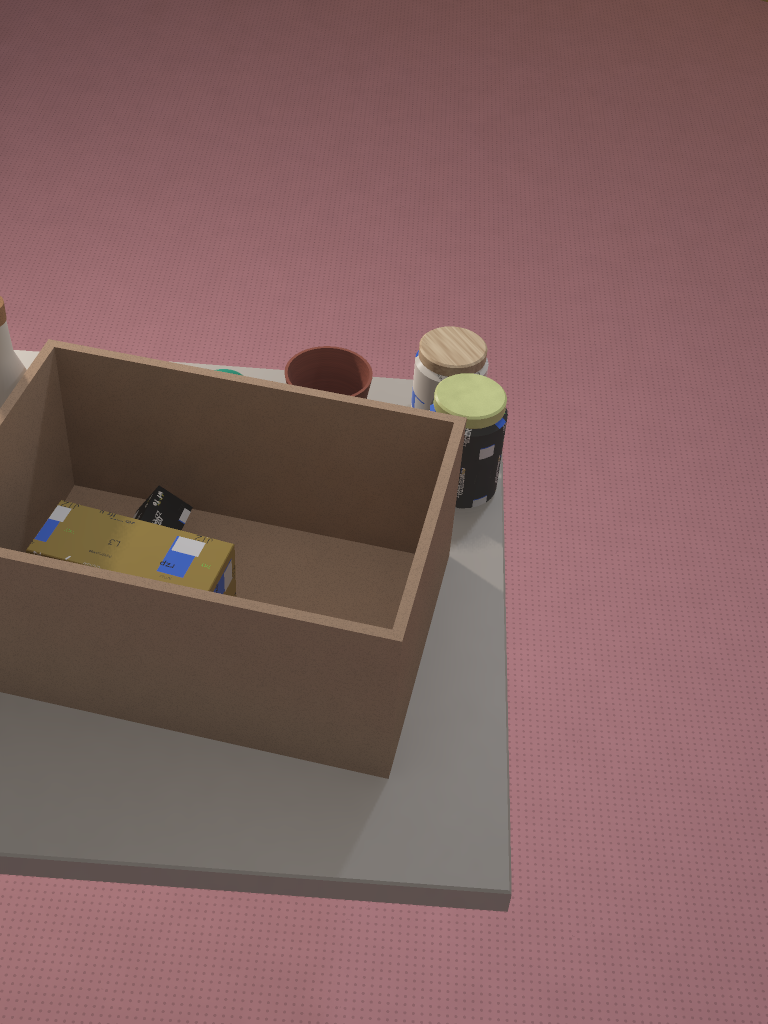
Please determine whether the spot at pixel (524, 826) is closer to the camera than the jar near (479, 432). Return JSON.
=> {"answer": false}
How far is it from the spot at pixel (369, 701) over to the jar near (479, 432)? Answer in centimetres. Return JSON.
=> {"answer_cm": 33}
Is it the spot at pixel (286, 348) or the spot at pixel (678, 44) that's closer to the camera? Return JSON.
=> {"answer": "spot at pixel (286, 348)"}
